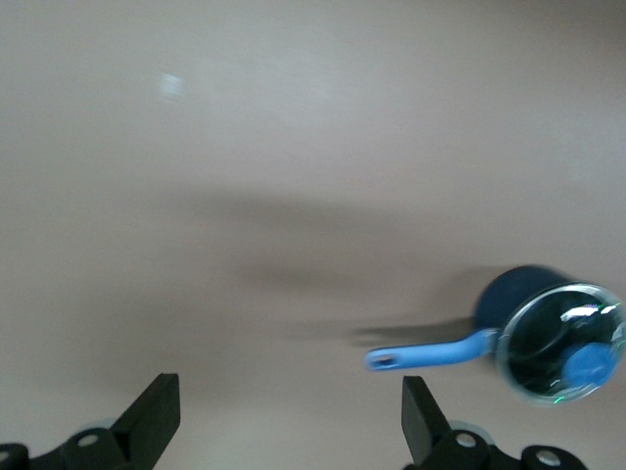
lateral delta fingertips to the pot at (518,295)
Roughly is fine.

Right: 27 cm.

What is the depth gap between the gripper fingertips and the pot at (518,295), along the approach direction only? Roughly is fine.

About 32 cm.

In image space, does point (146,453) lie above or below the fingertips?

Below.

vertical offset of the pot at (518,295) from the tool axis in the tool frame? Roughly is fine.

Down: 4 cm.

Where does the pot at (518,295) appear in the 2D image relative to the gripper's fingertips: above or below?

Above.

